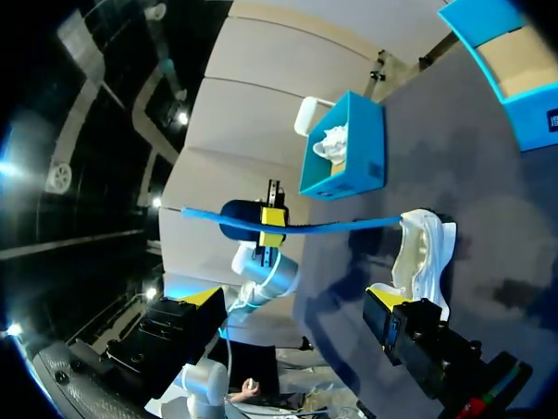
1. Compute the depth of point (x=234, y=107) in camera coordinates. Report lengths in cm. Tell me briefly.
The estimated depth of point (x=234, y=107) from the camera is 183cm.
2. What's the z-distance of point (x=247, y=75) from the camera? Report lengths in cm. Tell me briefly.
The camera sees point (x=247, y=75) at a depth of 171cm.
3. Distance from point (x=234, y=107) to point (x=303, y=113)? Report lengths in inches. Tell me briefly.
Point (x=303, y=113) and point (x=234, y=107) are 29in apart.
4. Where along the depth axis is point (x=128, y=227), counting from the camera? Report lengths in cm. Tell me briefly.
Point (x=128, y=227) sits 421cm from the camera.
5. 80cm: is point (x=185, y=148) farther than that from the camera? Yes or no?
yes
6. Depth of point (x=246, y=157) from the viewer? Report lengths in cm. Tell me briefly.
The depth of point (x=246, y=157) is 202cm.
